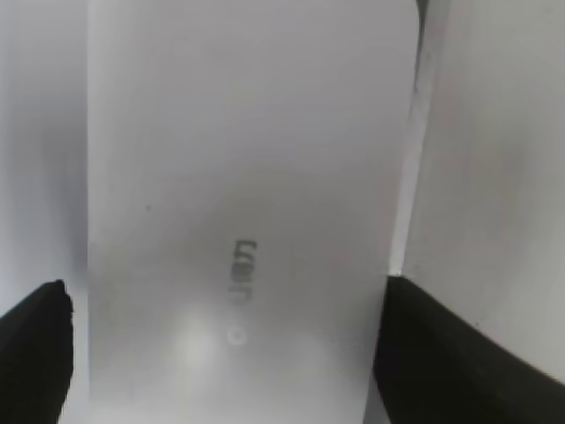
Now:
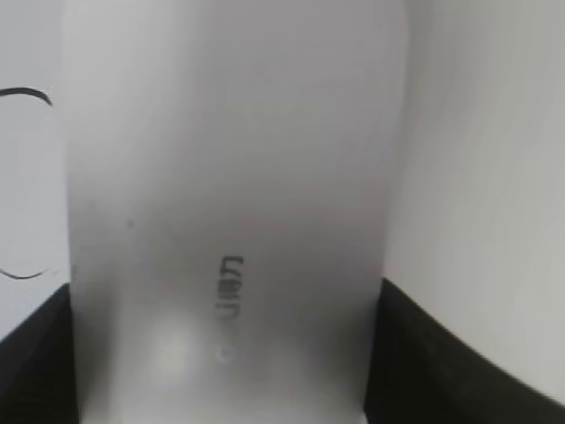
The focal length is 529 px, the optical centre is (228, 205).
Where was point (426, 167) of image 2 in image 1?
out of view
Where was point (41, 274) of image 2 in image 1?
out of view
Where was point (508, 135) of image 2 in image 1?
out of view
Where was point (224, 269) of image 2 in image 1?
moved
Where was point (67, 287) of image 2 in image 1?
on the gripper
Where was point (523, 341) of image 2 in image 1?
out of view
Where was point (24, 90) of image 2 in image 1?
out of view
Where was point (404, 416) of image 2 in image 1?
on the gripper
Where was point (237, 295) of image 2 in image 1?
moved
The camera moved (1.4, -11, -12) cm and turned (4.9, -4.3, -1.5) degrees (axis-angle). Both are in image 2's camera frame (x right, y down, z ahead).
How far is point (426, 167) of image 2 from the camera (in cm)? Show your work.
In image 1: out of view, so can't triangulate
Estimated depth: about 23.1 cm
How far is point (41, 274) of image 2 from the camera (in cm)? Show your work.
In image 1: out of view, so can't triangulate
Estimated depth: about 24.4 cm
